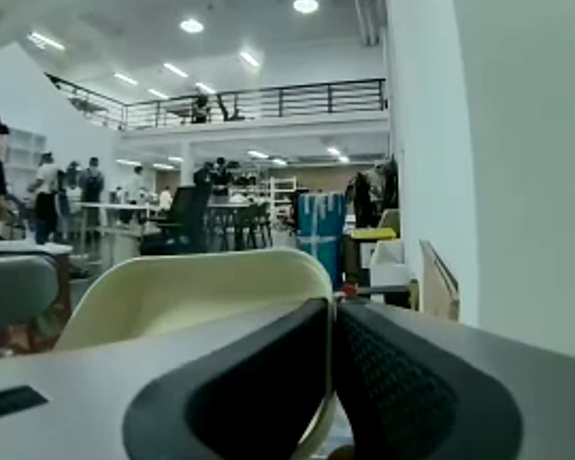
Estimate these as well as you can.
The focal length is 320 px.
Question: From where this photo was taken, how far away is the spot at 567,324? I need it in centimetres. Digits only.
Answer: 30.1

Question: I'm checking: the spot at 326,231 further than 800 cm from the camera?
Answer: no

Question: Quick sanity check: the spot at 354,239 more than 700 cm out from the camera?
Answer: no

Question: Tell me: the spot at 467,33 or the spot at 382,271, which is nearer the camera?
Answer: spot at 467,33

